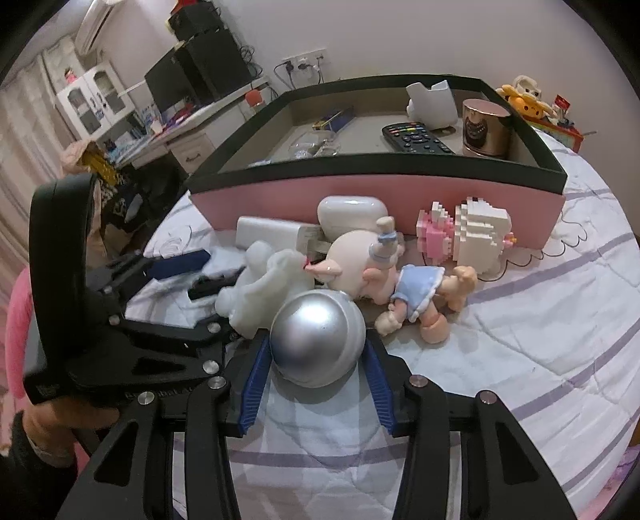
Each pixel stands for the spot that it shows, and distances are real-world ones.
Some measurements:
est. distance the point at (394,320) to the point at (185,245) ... 207 millimetres
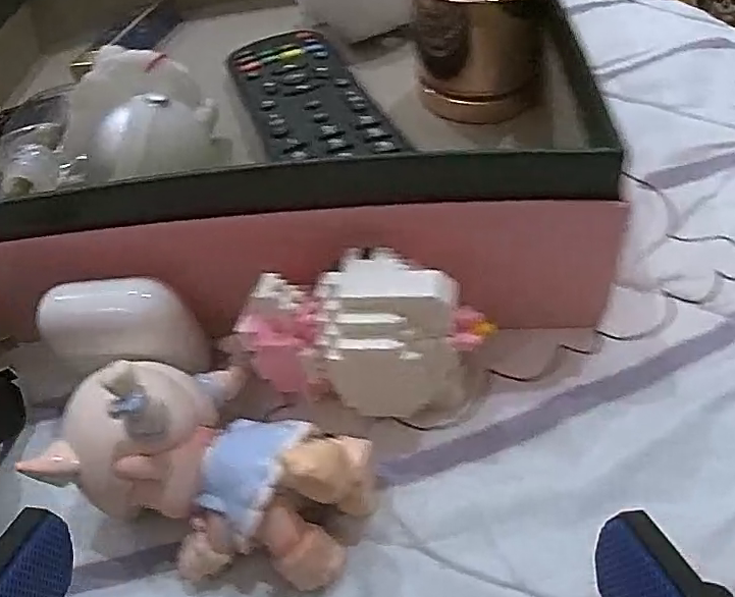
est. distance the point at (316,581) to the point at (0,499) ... 97 millimetres
